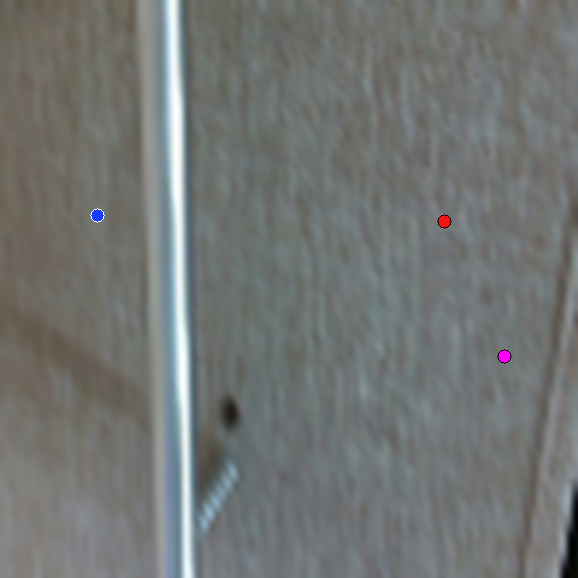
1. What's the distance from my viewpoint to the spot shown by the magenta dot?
18.1 centimetres
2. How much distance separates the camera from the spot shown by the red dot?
17.7 centimetres
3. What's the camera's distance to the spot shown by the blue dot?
20.7 centimetres
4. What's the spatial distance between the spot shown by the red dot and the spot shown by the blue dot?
9.7 centimetres
